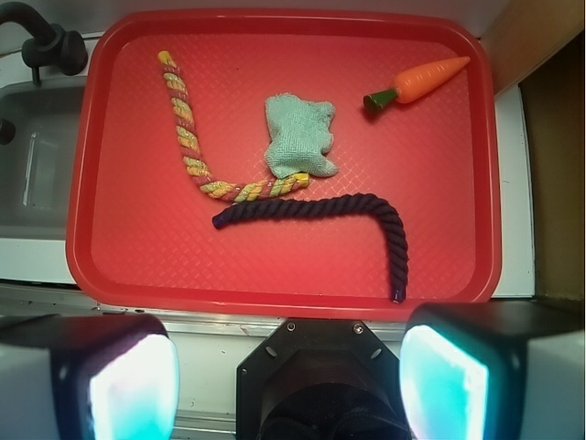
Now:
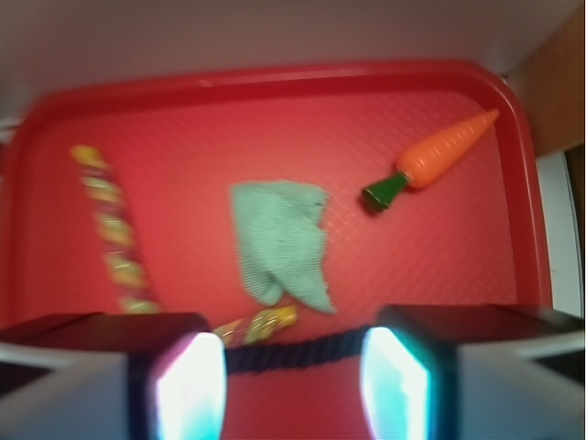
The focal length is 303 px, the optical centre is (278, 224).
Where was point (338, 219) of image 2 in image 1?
[345, 121]
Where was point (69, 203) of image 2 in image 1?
[143, 93]
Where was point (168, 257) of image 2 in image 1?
[216, 136]
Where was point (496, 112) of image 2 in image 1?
[467, 58]
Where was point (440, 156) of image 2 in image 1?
[422, 79]
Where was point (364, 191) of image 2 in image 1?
[366, 98]
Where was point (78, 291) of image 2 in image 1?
[144, 156]
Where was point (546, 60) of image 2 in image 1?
[505, 22]
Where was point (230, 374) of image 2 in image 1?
[255, 222]
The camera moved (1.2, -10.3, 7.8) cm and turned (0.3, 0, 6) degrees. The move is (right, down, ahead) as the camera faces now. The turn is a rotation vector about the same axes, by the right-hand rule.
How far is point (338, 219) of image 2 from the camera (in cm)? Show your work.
Match in image 1: (345, 121)
Lens distortion: small
Without the rotation = (345, 121) rotated by (-0.3, 0, -6) degrees = (334, 116)
Parallax in y = 116 - 219 = -103 px
Pixels from centre = 116 - 224 = -108 px
Depth = (focal length * move down - pixels from centre * move ahead) / parallax = (303 * (-10.3) - (-108) * 7.8) / (-103) = (-3120.9 - (-842.4)) / (-103) = -2278.5 / (-103) = 22.1 cm
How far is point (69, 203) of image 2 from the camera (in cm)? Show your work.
Match in image 1: (143, 93)
Lens distortion: too large to triangulate
Depth by eye ~ 23.2 cm
